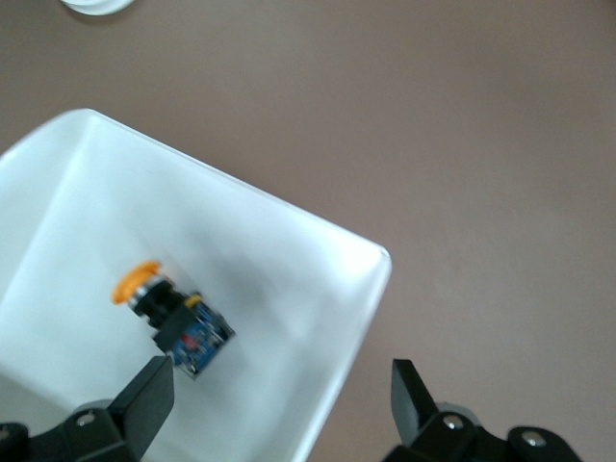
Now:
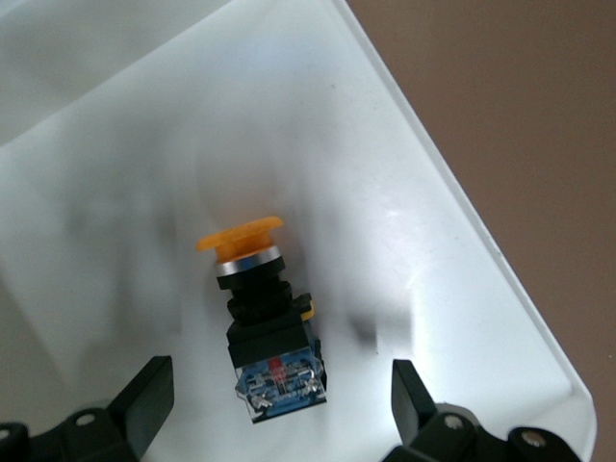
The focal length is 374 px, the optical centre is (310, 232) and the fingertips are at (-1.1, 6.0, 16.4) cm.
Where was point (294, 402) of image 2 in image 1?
[209, 355]
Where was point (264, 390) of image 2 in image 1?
[188, 357]
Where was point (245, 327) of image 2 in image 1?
[160, 329]
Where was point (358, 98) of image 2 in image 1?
[167, 170]
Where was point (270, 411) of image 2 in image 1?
[199, 367]
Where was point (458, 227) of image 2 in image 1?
[252, 200]
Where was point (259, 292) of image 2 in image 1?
[158, 305]
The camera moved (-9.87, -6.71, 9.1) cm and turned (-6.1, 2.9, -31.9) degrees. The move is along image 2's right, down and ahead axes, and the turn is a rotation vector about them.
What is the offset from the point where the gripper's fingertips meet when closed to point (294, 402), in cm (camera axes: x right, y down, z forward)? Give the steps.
Same point in image 1: (209, 355)
Lens distortion: small
Without the rotation = (209, 355) rotated by (6.1, -2.9, 31.9) degrees = (152, 240)
Shift in y = 240 - 402 = -162 px
Pixels from centre = 240 - 232 = 8 px
Depth = (focal length × move down - pixels from centre × move ahead) / shift = (374 × (-6.71) - 8 × 9.1) / (-162) = (-2509.54 - 72.8) / (-162) = -2582.34 / (-162) = 15.9 cm
Right of the camera = (x - centre x) × depth / focal length = (294 - 310) × 15.9 / 374 = -0.7 cm
Down from the camera = (y - centre y) × depth / focal length = (402 - 232) × 15.9 / 374 = 7.2 cm
From the fingertips = (right, down, depth) - fingertips = (-0.7, 7.2, 15.9) - (-1.1, 6.0, 16.4) = (0.4, 1.2, -0.5) cm
Would closing now pinch that exact spot? maybe
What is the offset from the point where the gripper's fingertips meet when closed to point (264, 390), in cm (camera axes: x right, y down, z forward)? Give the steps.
Same point in image 1: (188, 357)
Lens distortion: small
Without the rotation = (188, 357) rotated by (6.1, -2.9, 31.9) degrees = (133, 231)
Shift in y = 231 - 390 = -159 px
Pixels from centre = 231 - 232 = -1 px
Depth = (focal length × move down - pixels from centre × move ahead) / shift = (374 × (-6.71) - (-1) × 9.1) / (-159) = (-2509.54 - (-9.1)) / (-159) = -2500.44 / (-159) = 15.7 cm
Right of the camera = (x - centre x) × depth / focal length = (264 - 310) × 15.7 / 374 = -1.9 cm
Down from the camera = (y - centre y) × depth / focal length = (390 - 232) × 15.7 / 374 = 6.6 cm
From the fingertips = (right, down, depth) - fingertips = (-1.9, 6.6, 15.7) - (-1.1, 6.0, 16.4) = (-0.8, 0.6, -0.7) cm
Would closing now pinch that exact spot? yes
